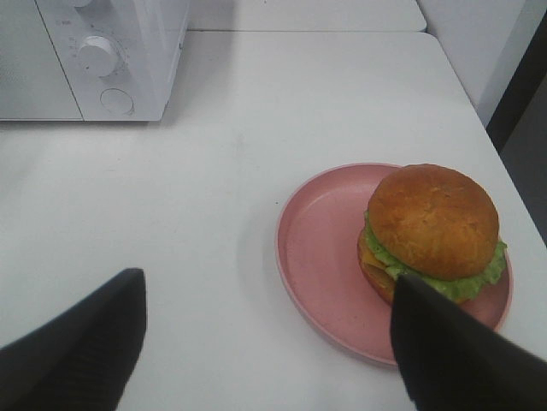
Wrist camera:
Q1. From the viewpoint of this shot, is the spot at pixel (56, 214) under 20 cm away? Reply YES or NO.
A1. NO.

Q2. Tell me the distance between the camera and the spot at pixel (155, 218). Use centimeters.
A2. 43.6 cm.

Q3. What's the additional depth of the spot at pixel (174, 201) compared with the spot at pixel (488, 271)? Use centimeters.
A3. Around 10.7 cm, I think.

Q4. How far does the spot at pixel (307, 98) lie from the point of view of this shot? Use centimeters.
A4. Close to 57.2 cm.

Q5. Where along the depth axis is the spot at pixel (362, 132), counting from the camera? Use centimeters.
A5. Approximately 53.0 cm.

Q6. If you stretched a string from the spot at pixel (479, 324) straight to the spot at pixel (488, 271), how long would it be? Use centimeters.
A6. Close to 28.3 cm.

